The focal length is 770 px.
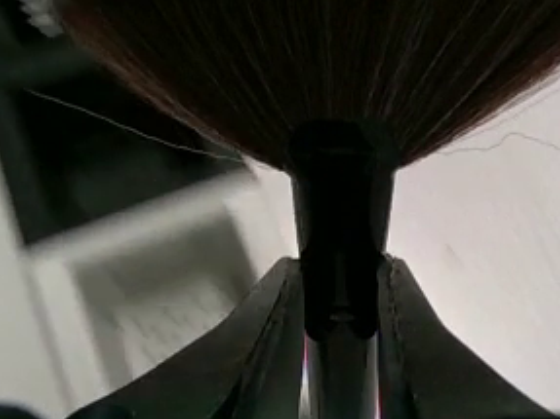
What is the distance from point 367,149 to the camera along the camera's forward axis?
110 millimetres

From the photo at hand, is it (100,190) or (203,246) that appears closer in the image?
(203,246)

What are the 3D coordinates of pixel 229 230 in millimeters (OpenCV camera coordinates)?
(-22, 10, 359)

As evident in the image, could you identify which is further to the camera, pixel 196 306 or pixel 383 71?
pixel 196 306

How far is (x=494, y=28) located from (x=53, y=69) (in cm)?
31.6

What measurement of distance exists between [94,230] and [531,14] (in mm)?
280

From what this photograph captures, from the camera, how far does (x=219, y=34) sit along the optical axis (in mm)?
107

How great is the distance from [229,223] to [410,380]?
0.894ft

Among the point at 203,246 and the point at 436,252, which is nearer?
the point at 203,246

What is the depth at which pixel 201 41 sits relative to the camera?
108 mm

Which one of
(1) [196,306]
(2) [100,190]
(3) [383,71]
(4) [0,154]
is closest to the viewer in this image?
(3) [383,71]

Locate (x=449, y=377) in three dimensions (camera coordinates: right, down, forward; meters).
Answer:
(0.020, 0.020, 0.088)

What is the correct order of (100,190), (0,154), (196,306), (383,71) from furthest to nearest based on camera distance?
(100,190) → (196,306) → (0,154) → (383,71)

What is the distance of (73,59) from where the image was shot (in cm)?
38.6

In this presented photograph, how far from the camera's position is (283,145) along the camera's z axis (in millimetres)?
115

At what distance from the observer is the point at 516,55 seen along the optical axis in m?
0.10

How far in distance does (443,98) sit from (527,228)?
1.329 feet

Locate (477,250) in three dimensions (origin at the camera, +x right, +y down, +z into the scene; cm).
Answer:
(12.7, 2.6, 48.2)

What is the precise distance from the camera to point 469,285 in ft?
1.55

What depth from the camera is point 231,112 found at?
0.11m

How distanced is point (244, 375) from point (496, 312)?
0.40 metres

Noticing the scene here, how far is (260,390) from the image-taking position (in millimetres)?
87
